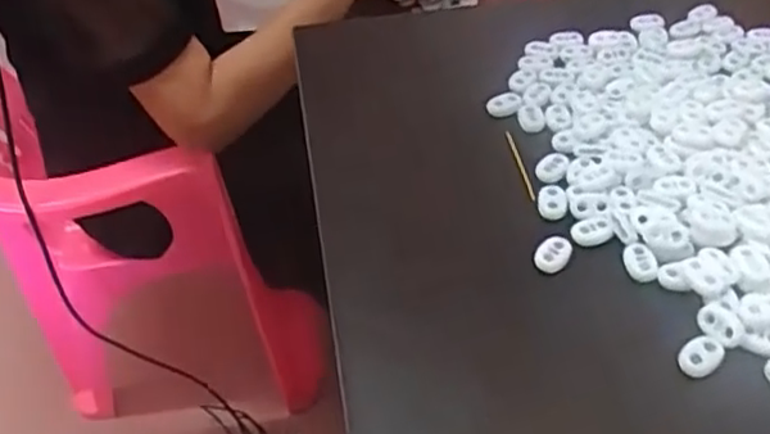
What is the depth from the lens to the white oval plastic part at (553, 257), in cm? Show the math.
Opposite edges: (533, 255), (571, 255)
Physical size parallel to the image plane ≈ 1.9 cm
Apparent size = 571 - 533 = 38 px
Focal length ≈ 800 px
Depth = focal length · physical size / apparent size = 800 · 1.9 / 38 = 40.0 cm
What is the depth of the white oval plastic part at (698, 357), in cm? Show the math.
Opposite edges: (677, 356), (724, 356)
Physical size parallel to the image plane ≈ 2.1 cm
Apparent size = 724 - 677 = 47 px
Depth = focal length · physical size / apparent size = 800 · 2.1 / 47 = 35.7 cm
